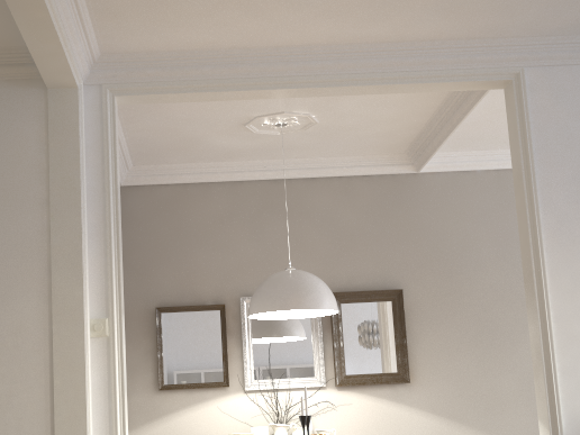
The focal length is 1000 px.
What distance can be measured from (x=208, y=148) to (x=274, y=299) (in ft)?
4.46

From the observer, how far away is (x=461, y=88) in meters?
5.08

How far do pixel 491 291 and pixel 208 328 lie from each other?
197 centimetres

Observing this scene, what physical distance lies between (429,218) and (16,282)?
11.1 ft

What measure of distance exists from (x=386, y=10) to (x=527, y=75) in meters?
0.93

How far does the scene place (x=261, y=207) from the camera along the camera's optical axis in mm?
6942

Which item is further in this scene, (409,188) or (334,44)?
(409,188)

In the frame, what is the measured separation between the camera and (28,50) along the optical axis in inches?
167

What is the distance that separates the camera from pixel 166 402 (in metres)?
6.62

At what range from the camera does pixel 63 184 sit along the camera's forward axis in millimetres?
4563

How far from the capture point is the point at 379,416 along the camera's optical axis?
6.72m

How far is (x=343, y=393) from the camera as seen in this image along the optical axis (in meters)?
6.73

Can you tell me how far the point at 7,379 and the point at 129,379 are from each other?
2.29 metres

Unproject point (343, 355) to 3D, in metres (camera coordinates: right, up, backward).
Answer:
(0.36, -0.94, -6.77)

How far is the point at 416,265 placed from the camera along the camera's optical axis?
695cm

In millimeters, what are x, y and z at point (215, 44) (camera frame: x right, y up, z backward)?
(-355, 819, -4725)

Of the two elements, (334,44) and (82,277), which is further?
(334,44)

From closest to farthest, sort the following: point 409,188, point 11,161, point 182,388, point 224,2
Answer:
point 224,2 → point 11,161 → point 182,388 → point 409,188

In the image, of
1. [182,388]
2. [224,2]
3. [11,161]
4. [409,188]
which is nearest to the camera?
[224,2]

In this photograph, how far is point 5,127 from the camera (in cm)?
460

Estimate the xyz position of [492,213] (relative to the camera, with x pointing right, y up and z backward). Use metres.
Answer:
(1.41, 0.03, -7.07)

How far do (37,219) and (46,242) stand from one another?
0.11 m

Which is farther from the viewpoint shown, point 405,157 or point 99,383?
point 405,157
